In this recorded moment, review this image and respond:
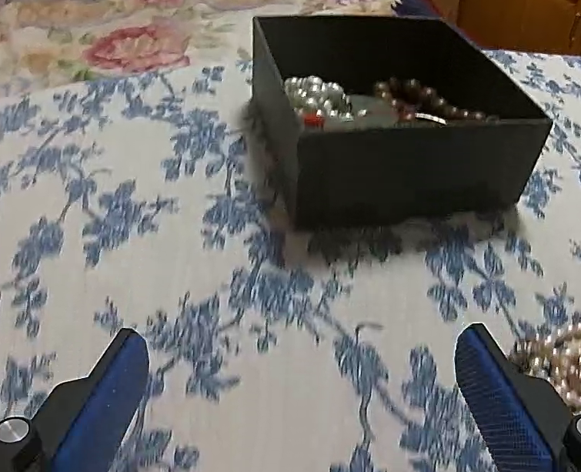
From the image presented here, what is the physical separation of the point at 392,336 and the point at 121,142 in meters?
0.185

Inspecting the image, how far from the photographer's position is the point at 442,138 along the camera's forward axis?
192 mm

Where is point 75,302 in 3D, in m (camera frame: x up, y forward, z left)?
(-0.029, 0.184, 0.090)

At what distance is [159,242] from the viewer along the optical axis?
210 mm

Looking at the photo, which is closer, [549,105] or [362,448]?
[362,448]

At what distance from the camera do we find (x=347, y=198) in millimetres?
207

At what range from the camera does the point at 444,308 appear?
19.3cm

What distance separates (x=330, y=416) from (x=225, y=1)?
51.72 inches

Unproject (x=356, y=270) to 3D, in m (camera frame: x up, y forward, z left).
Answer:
(-0.015, 0.205, -0.029)

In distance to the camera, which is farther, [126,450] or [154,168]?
[154,168]

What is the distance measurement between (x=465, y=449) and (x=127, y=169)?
8.28 inches

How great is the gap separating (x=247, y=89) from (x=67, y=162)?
0.419 ft

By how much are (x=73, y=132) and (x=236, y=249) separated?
0.464ft

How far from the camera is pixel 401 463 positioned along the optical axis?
0.480 ft

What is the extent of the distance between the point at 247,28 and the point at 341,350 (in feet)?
3.549

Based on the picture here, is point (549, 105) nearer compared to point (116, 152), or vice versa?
point (116, 152)

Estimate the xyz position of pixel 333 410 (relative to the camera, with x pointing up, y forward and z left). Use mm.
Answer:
(-62, 161, -15)

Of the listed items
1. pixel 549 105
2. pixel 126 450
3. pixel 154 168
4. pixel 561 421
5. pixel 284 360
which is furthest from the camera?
pixel 549 105

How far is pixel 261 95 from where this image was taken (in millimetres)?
260

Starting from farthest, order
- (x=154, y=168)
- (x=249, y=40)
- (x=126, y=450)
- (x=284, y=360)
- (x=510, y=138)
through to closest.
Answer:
(x=249, y=40), (x=154, y=168), (x=510, y=138), (x=284, y=360), (x=126, y=450)

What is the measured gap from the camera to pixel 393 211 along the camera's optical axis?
0.722ft

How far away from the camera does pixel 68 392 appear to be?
8.8 cm

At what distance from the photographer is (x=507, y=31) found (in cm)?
156.0
